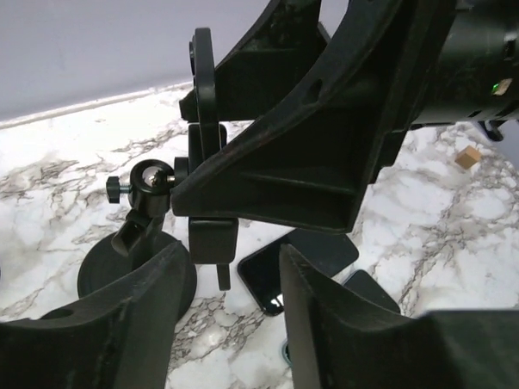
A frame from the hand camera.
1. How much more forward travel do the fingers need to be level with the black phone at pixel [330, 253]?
approx. 14.0 cm
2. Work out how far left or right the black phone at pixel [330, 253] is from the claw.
10.9 cm to the right
